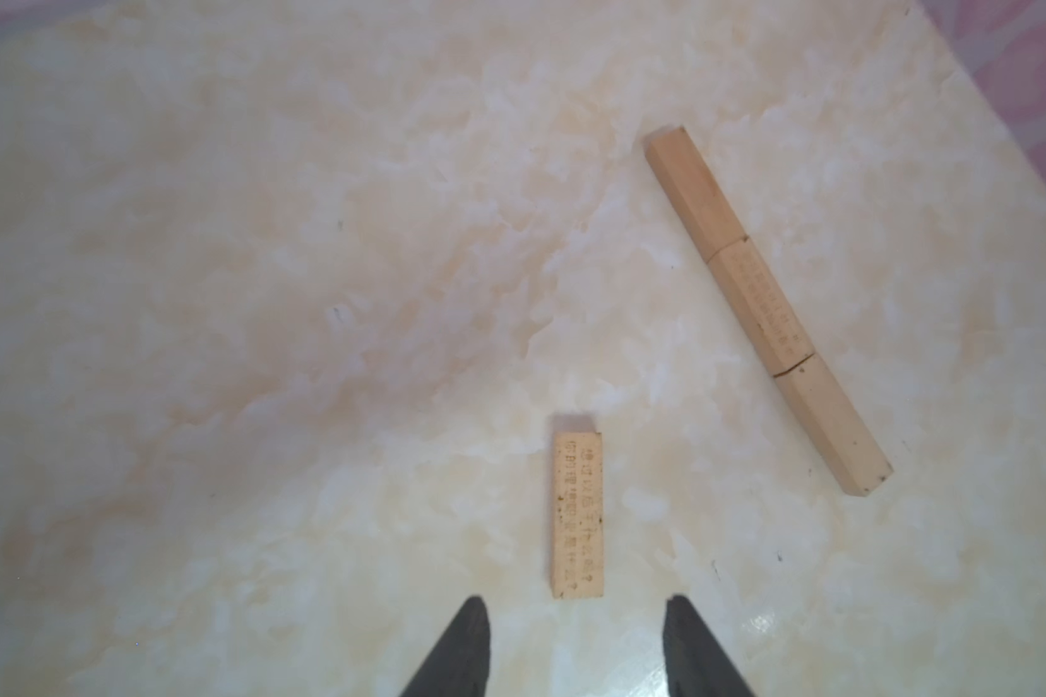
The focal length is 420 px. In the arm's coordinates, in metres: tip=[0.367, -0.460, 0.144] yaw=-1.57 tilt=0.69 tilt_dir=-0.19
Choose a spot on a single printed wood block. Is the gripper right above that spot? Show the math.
Single printed wood block: pixel (578, 514)
Where the gripper would land: (537, 533)
Gap right in the picture: about 0.020 m
Gap up in the picture: about 0.010 m
Picture right, in the arm's axes = (cos(yaw), sin(yaw)) = (cos(-1.57), sin(-1.57)) = (0.001, -1.000)
Picture up, in the arm's axes = (-sin(yaw), cos(yaw)) = (1.000, 0.001)
Move = gap right * picture right + gap up * picture up = 0.020 * (0.001, -1.000) + 0.010 * (1.000, 0.001) = (0.010, -0.020) m
Goal = tip + move = (0.367, -0.460) + (0.010, -0.020) = (0.377, -0.480) m
Distance to move = sqrt(0.010^2 + (-0.020)^2) = 0.022 m
Lined up (within 0.02 m)? 0.022 >= 0.02, so no
